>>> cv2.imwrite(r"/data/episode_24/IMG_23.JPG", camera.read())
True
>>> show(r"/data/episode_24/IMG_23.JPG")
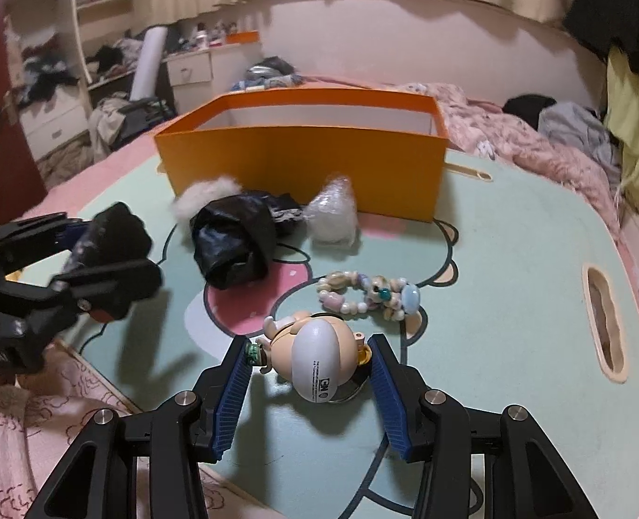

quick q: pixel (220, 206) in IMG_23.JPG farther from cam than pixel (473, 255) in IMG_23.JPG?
Nope
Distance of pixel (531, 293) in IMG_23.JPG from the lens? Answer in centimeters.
Approx. 15.0cm
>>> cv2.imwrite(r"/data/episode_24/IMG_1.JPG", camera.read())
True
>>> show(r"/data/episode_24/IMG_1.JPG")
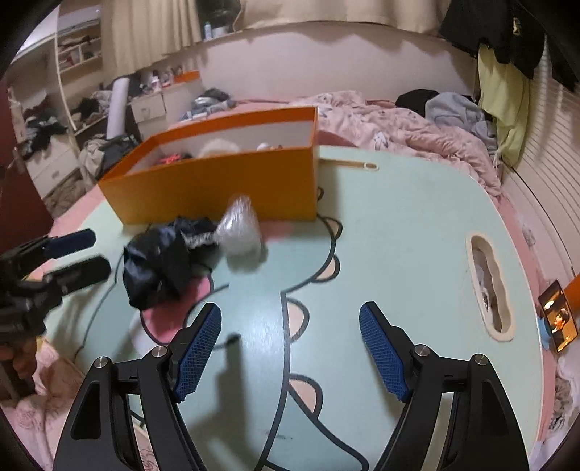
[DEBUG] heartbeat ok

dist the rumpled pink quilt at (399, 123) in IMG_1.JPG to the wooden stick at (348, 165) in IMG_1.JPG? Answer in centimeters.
Approx. 77.8cm
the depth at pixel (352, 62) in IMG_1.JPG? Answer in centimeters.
Approx. 93.2cm
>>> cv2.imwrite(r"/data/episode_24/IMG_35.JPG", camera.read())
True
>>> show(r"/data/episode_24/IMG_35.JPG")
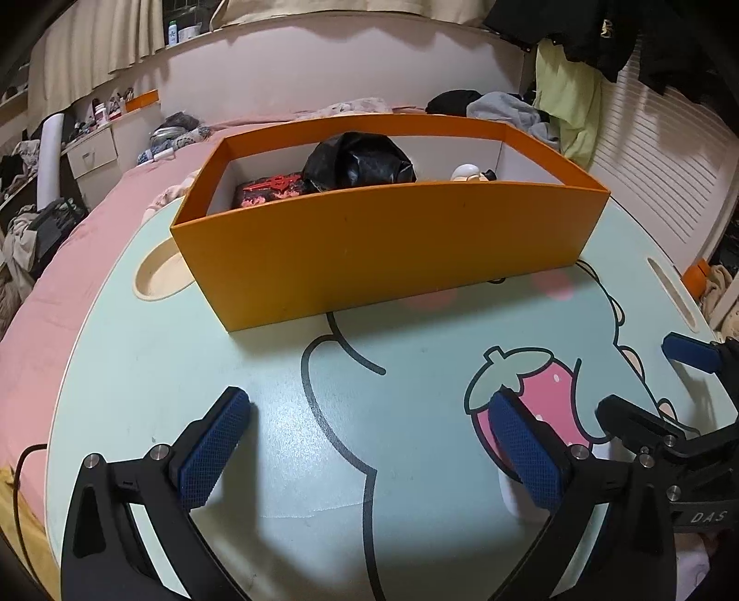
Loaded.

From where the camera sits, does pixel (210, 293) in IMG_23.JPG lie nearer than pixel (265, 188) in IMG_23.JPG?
Yep
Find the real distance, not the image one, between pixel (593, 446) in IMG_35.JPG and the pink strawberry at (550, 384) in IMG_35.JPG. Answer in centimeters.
Approx. 4.5cm
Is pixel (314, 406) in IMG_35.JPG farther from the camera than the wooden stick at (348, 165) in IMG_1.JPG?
Nope
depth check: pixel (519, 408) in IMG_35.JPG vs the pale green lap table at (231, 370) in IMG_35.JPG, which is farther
The pale green lap table at (231, 370) in IMG_35.JPG
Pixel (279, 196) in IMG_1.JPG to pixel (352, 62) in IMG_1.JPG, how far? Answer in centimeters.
Approx. 133.8cm
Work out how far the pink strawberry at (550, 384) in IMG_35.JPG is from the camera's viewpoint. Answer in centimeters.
Approx. 12.4cm
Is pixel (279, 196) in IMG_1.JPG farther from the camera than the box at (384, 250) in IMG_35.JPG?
Yep
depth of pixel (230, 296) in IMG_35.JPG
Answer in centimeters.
Approx. 12.4cm
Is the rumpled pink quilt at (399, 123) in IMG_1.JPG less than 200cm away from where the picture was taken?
Yep
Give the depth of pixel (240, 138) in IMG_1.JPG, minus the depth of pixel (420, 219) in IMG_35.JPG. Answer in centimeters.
13.9cm
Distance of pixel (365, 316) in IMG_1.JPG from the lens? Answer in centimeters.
Approx. 10.7cm
